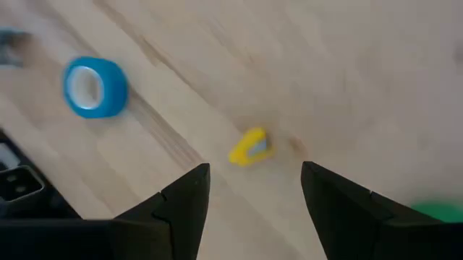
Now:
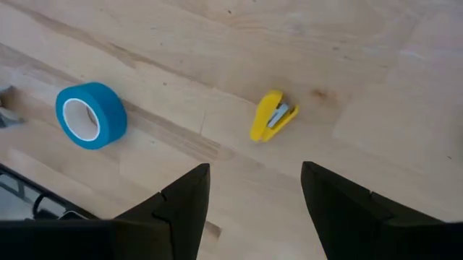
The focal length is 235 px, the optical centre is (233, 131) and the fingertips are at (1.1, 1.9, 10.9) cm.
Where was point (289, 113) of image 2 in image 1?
[266, 150]
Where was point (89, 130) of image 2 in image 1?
[86, 98]
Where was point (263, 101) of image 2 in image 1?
[249, 133]
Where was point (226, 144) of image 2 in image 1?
[206, 157]
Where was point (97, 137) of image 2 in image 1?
[91, 108]
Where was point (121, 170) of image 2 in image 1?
[98, 146]
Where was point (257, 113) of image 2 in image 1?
[241, 140]
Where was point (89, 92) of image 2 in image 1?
[104, 68]
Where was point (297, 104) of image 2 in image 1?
[274, 146]
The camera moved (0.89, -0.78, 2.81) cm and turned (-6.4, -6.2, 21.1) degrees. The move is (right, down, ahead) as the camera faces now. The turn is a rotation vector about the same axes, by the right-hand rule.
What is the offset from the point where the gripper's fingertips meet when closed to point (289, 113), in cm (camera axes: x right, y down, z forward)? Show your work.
Match in image 1: (266, 150)
Lens distortion: small
Without the rotation = (266, 150) rotated by (6.4, 6.2, -21.1) degrees = (292, 106)
Parallax in y = 106 − 113 = -7 px, too small to triangulate
Depth by eye ≈ 17.2 cm
Right of the camera = (x − centre x) × depth / focal length = (289 − 233) × 17.2 / 235 = 4.1 cm
Down from the camera = (y − centre y) × depth / focal length = (113 − 131) × 17.2 / 235 = -1.3 cm
From the fingertips = (right, down, depth) − fingertips = (4.1, -1.3, 17.2) − (1.1, 1.9, 10.9) = (3.0, -3.2, 6.3) cm
Between the fingers? no
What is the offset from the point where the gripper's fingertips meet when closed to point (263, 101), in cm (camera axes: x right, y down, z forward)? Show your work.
Match in image 1: (249, 133)
Lens distortion: small
Without the rotation = (249, 133) rotated by (6.4, 6.2, -21.1) degrees = (269, 96)
Parallax in x = 269 − 263 = 6 px, too small to triangulate
Depth by eye ≈ 16.6 cm
Right of the camera = (x − centre x) × depth / focal length = (263 − 233) × 16.6 / 235 = 2.1 cm
Down from the camera = (y − centre y) × depth / focal length = (101 − 131) × 16.6 / 235 = -2.1 cm
From the fingertips = (right, down, depth) − fingertips = (2.1, -2.1, 16.6) − (1.1, 1.9, 10.9) = (1.0, -4.0, 5.7) cm
Between the fingers? no
